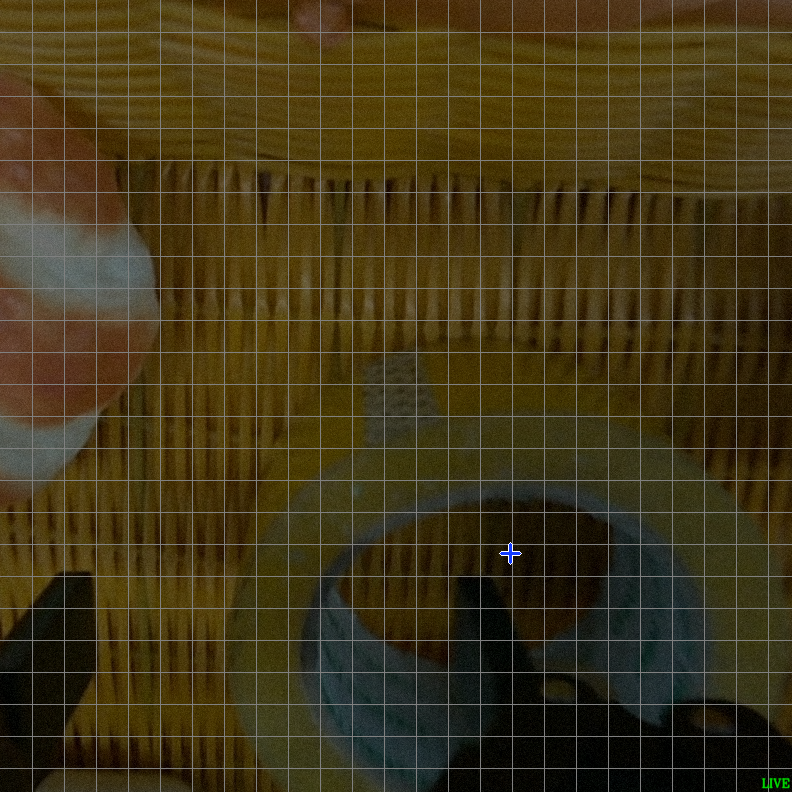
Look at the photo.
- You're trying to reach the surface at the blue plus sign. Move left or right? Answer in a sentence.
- In the photo, the surface at the blue plus sign is found to the right of the gripper.
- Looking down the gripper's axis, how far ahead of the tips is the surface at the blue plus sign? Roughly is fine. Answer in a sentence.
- The gripper's remaining advance to be level with the surface at the blue plus sign is 3 cm.
